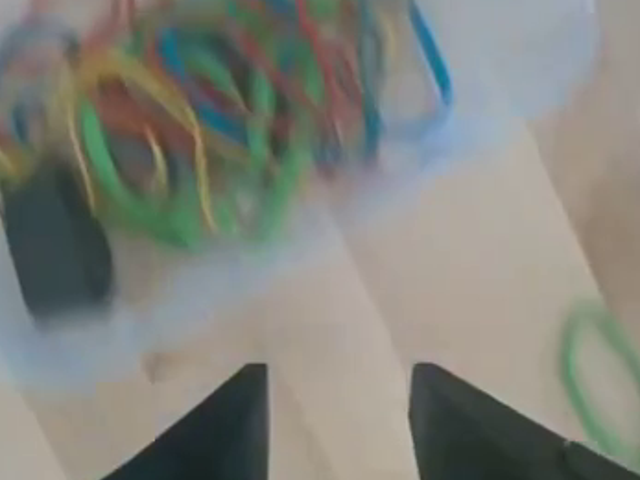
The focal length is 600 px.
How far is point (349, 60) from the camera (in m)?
0.22
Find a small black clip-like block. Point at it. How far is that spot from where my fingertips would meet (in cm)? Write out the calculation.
Where the fingertips would meet: at (327, 402), depth ≈ 10.9 cm
Small black clip-like block: at (58, 242), depth ≈ 19.0 cm
Ahead = object depth − fingertip depth = 19.0 − 10.9 = 8.1 cm
Right of the fingertips ≈ -7.8 cm
Down from the fingertips ≈ -3.7 cm
Distance = √(ahead² + right² + down²) = √(8.1² + (-7.8)² + (-3.7)²) = 11.8 cm
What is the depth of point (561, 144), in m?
0.26
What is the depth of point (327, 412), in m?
0.25
